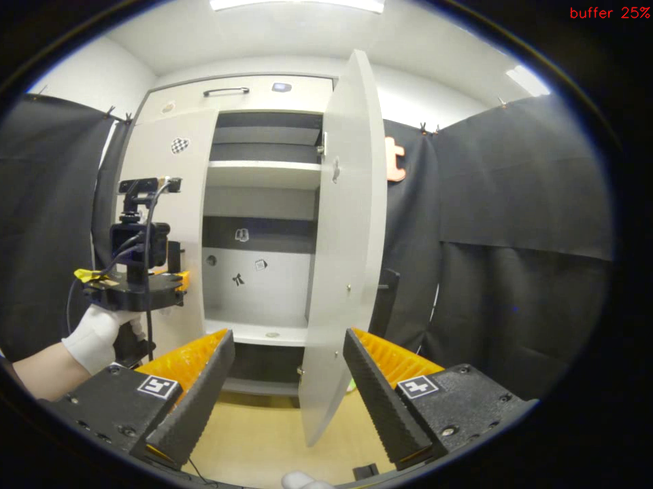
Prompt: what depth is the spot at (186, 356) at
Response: 0.088 metres

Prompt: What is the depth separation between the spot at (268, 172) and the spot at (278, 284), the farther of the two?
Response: 0.299 metres

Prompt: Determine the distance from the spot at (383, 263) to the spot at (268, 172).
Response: 0.790 metres

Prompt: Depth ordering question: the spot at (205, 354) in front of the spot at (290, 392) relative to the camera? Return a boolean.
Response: true

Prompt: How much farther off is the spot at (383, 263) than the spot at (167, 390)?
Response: 1.024 metres

